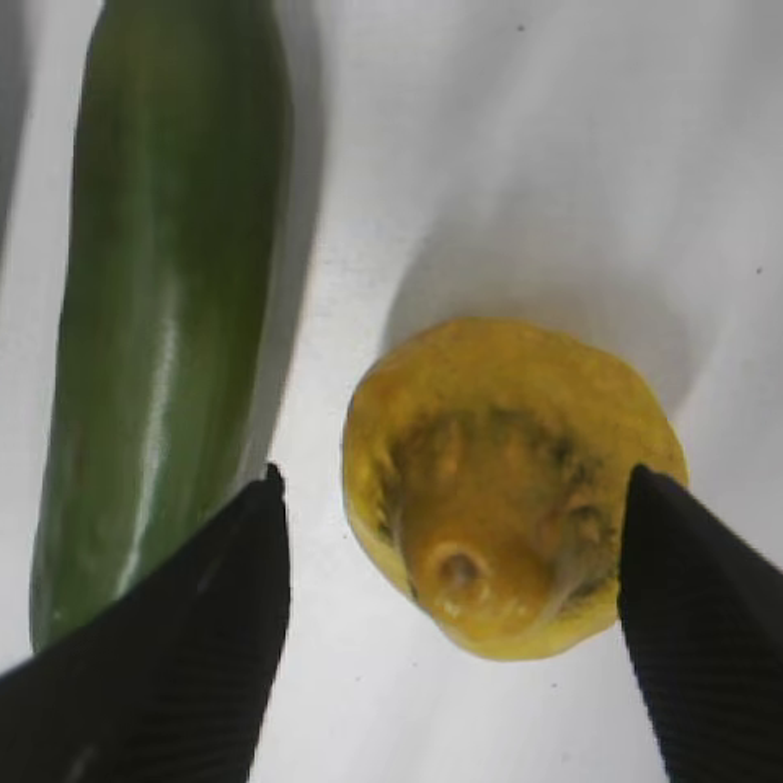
Query: How far do I shift left or right to line up with the cucumber @ (185, 115)? (in inches)
Result: left 1.8 in
Query: what's the forward distance to the cucumber @ (185, 115) from the fingertips along the gripper's axis
(in inches)
Result: 1.9 in
